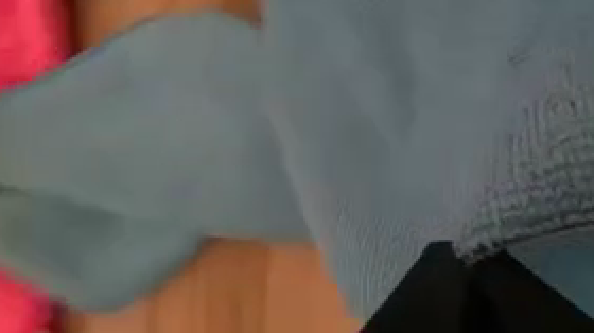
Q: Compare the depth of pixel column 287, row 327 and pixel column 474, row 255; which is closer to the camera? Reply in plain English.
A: It's pixel column 474, row 255.
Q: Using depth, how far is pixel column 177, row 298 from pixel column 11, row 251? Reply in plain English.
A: The distance is about 68 mm.
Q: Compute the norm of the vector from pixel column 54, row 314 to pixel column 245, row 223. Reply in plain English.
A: Around 108 mm.
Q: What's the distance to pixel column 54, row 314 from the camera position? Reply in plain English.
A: Around 313 mm.
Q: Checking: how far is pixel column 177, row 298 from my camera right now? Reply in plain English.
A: Looks like 292 mm.
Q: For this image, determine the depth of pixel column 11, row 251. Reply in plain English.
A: Looks like 297 mm.
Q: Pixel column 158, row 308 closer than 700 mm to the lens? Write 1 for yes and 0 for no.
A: 1
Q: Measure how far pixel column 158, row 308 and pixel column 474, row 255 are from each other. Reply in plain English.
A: It's about 219 mm.
